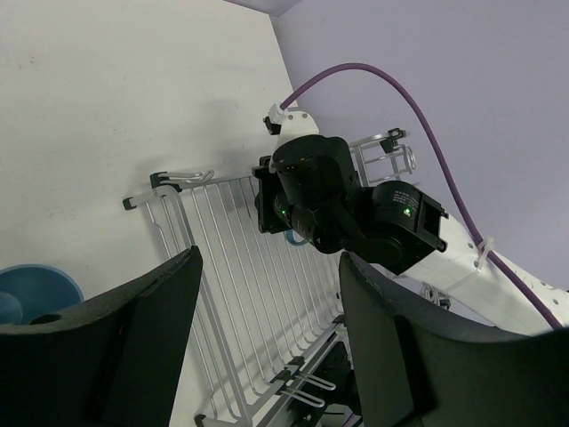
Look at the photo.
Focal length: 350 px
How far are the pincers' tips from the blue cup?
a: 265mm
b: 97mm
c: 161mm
a: 265mm
